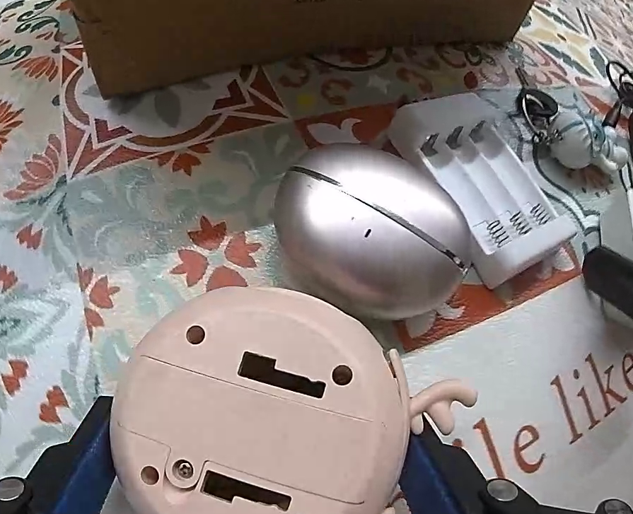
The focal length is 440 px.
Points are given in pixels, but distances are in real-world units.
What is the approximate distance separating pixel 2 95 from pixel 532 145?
25.4 cm

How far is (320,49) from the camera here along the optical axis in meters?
0.183

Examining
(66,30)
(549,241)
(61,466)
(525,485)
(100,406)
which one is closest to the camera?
(61,466)

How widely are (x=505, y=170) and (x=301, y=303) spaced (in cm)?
11.3

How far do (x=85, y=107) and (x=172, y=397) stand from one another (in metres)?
0.140

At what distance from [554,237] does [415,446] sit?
99 millimetres

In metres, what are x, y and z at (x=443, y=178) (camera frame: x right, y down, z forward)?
(0.047, -0.029, 0.153)

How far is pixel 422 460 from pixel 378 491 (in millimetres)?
13

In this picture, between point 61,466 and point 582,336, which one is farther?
point 582,336

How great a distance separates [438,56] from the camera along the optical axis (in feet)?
0.670

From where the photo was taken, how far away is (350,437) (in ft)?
0.264

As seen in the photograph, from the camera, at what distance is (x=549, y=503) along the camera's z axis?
0.377 feet

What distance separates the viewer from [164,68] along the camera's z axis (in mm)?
158

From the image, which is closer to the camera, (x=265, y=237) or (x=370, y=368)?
(x=370, y=368)

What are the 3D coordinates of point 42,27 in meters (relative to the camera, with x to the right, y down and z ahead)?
(-0.148, -0.137, 0.186)

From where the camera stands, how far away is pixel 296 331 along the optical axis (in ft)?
0.298

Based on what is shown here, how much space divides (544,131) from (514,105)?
2.1 centimetres

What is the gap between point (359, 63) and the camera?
19.0 cm

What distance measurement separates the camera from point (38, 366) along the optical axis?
0.112 m

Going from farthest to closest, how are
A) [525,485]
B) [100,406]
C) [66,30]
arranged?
[66,30] > [525,485] > [100,406]

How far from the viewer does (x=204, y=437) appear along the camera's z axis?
0.264 ft

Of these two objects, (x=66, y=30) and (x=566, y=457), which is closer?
(x=566, y=457)

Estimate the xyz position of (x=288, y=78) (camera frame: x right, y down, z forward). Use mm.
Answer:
(-10, -78, 179)
